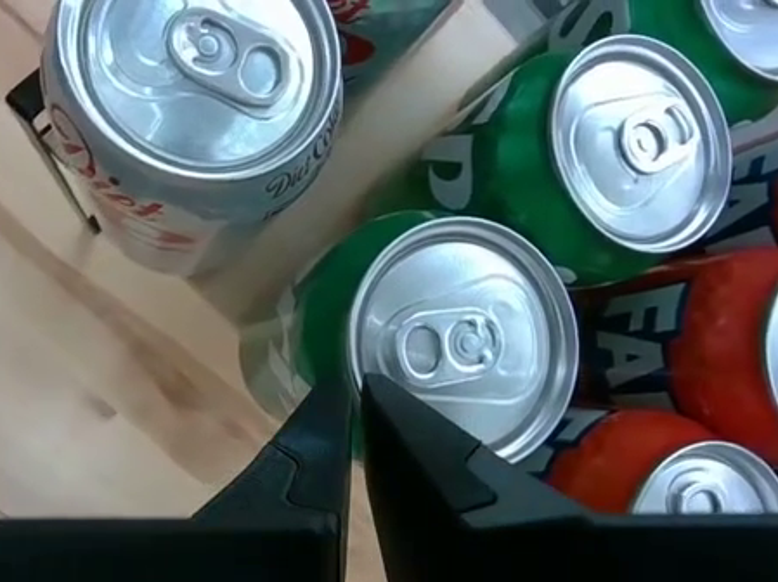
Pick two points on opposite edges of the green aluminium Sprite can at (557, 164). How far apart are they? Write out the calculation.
Actual size ≈ 6.1 cm
Edges: (490, 90), (649, 267)
Size in pixels = √((649 − 490)² + (267 − 90)²) = 238 px
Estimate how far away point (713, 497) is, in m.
0.136
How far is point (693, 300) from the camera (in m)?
0.160
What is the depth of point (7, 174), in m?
0.345
